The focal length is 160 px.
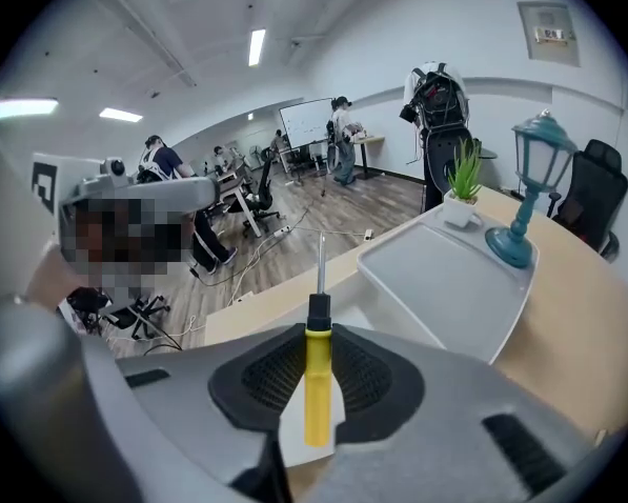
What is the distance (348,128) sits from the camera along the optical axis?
219.1cm

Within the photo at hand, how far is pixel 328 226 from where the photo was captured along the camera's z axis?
1893mm

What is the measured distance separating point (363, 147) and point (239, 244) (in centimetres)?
276.2

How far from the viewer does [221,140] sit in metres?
3.547

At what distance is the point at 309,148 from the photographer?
3.984 metres

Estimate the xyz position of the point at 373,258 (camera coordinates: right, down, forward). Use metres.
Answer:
(0.083, 0.010, 0.211)

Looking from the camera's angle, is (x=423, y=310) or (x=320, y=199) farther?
(x=320, y=199)

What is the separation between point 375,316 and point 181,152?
5650 mm

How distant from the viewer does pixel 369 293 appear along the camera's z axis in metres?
0.226

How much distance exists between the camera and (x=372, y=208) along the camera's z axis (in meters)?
1.942

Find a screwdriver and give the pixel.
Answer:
(318, 394)

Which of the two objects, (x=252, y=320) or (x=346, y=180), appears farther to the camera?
(x=346, y=180)

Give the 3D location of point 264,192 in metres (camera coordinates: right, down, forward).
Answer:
(-0.665, -0.795, 1.998)

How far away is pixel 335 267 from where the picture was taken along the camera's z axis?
0.334 m

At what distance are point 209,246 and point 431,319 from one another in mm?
2080

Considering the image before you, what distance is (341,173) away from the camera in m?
2.689

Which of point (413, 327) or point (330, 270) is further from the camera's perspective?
point (330, 270)

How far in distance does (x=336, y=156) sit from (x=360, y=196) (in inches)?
36.57
